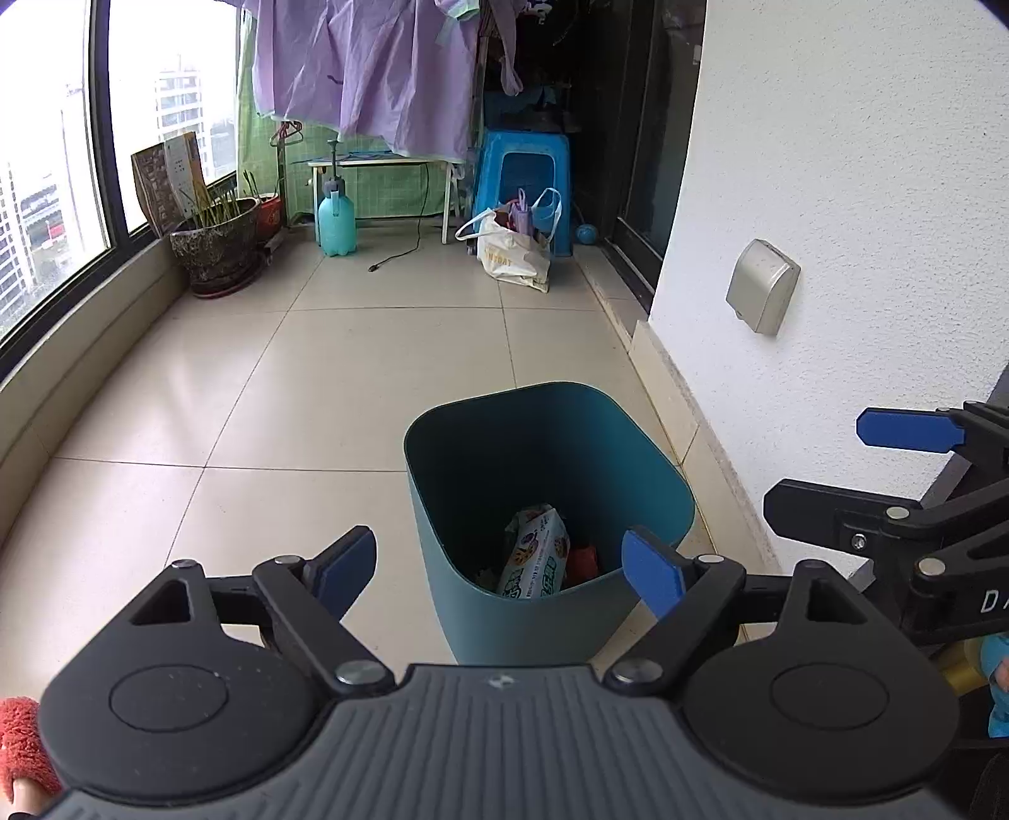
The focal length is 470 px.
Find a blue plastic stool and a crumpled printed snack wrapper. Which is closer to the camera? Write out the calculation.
Blue plastic stool: pixel (524, 171), depth ≈ 131.1 cm
Crumpled printed snack wrapper: pixel (536, 559), depth ≈ 46.2 cm
Compare the depths: 46.2 < 131.1
Answer: crumpled printed snack wrapper
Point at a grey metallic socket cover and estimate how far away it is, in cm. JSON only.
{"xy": [764, 294], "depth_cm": 52.3}
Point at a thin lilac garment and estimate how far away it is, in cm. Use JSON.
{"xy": [366, 70], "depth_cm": 102.0}
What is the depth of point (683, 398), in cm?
80.7
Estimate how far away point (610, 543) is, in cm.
51.3
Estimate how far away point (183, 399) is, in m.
0.823
